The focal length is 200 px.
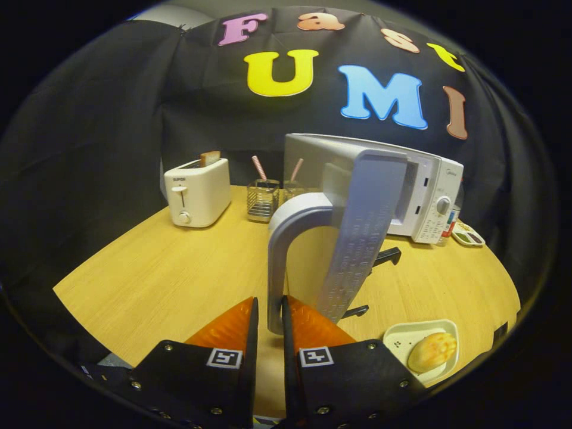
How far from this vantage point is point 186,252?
36.8cm

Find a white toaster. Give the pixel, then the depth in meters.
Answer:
[198,194], 0.413 meters

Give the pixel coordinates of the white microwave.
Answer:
[424,197]

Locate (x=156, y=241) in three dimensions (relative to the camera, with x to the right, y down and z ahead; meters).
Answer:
(-0.315, 0.072, 0.397)

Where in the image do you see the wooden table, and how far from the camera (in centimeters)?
[158, 279], 27.9 centimeters

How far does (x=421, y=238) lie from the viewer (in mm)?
391

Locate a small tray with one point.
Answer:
(468, 235)

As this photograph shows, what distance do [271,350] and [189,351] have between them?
175 mm

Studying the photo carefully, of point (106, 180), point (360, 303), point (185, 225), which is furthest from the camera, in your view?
point (106, 180)

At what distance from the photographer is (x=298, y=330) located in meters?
0.091

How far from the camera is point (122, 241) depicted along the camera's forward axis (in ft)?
1.228

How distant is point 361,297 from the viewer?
0.269 m

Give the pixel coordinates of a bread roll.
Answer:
(433, 351)

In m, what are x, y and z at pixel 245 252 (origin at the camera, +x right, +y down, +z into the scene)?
(-0.081, 0.087, 0.381)

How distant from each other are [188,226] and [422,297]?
547 mm

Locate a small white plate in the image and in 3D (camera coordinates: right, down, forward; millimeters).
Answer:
(402, 338), at (170, 194, 180)

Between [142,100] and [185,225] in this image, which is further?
[142,100]

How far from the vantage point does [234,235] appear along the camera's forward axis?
0.446 meters

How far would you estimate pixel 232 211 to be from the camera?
0.570m

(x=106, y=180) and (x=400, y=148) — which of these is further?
(x=106, y=180)

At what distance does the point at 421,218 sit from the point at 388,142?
42.2cm

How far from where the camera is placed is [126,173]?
59.8 cm

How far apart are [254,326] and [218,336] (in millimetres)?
23
